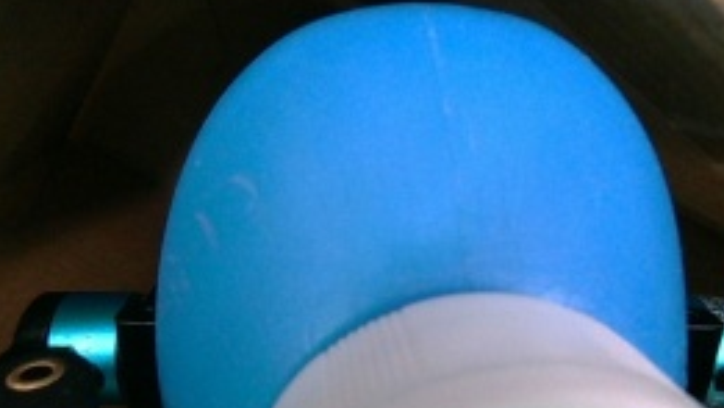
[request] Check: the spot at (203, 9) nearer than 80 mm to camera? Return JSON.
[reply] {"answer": false}
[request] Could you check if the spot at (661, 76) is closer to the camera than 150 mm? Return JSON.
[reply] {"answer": true}
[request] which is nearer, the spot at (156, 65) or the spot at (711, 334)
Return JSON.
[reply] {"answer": "spot at (711, 334)"}
